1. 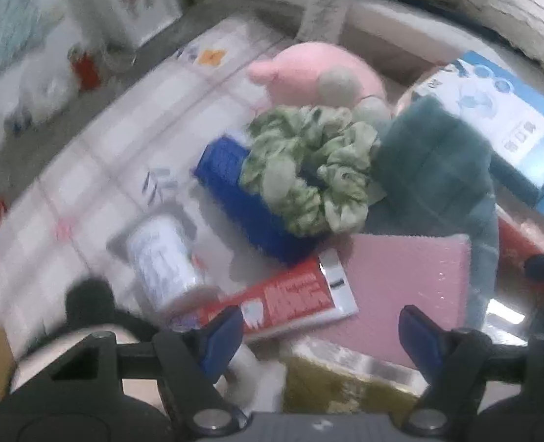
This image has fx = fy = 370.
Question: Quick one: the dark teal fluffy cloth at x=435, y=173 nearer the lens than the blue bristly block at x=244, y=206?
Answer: yes

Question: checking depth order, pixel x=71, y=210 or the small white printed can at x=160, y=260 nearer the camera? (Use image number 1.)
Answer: the small white printed can at x=160, y=260

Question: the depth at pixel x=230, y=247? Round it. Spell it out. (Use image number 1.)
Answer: twenty-nine centimetres

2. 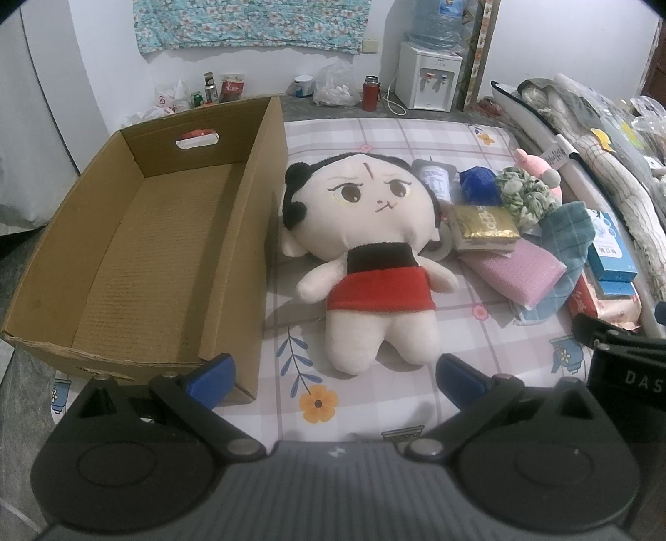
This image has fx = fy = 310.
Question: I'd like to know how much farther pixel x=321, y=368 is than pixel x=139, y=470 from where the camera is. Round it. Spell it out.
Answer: twenty-five centimetres

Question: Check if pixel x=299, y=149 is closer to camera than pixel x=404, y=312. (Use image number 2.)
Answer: no

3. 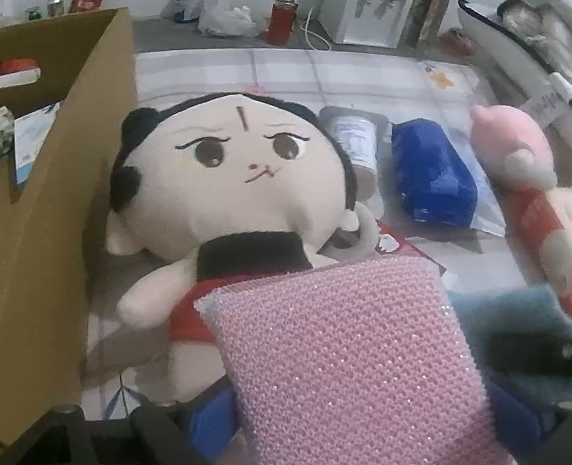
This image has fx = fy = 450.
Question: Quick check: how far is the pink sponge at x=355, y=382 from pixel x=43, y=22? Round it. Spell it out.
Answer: forty-five centimetres

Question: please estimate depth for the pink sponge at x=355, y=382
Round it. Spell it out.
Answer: thirteen centimetres

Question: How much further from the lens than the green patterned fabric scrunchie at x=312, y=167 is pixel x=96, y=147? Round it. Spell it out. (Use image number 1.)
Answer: seventeen centimetres

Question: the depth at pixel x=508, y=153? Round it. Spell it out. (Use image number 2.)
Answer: fifty-one centimetres

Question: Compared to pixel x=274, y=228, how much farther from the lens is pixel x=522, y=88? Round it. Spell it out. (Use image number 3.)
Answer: twenty-seven centimetres

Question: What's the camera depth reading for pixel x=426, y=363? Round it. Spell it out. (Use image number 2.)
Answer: twenty-eight centimetres

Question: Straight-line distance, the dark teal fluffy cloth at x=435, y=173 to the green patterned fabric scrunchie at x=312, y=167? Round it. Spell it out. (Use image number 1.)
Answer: seven centimetres

